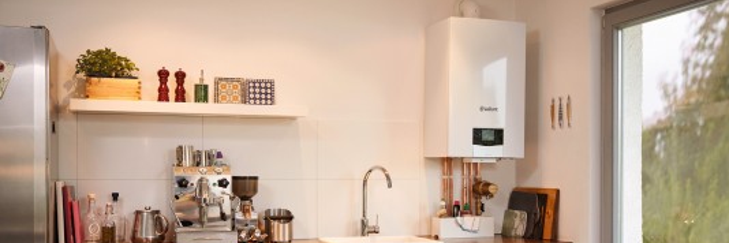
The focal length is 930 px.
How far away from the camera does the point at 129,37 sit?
13.5ft

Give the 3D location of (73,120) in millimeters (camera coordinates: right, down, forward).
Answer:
(-1250, -3, 4023)

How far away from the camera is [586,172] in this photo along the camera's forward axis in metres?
4.12

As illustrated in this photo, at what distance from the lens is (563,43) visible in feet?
14.2

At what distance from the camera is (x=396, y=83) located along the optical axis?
456 centimetres

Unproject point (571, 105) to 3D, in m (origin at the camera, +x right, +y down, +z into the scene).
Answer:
(0.95, -0.07, 4.25)

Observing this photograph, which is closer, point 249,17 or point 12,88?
point 12,88

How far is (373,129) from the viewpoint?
177 inches

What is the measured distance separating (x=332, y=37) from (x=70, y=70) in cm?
120

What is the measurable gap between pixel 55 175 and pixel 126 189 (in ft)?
1.07

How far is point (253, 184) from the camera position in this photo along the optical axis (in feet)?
13.3

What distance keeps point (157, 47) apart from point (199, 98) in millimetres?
329

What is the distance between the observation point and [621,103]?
4.05 metres

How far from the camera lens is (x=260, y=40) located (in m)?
4.32

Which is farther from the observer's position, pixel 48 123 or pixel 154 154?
pixel 154 154

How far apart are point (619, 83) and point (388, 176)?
111cm

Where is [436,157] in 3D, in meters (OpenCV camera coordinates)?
(0.35, 0.18, 4.58)

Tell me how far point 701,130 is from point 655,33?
494mm

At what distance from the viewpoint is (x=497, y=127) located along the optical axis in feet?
14.3

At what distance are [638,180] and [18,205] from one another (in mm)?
2478
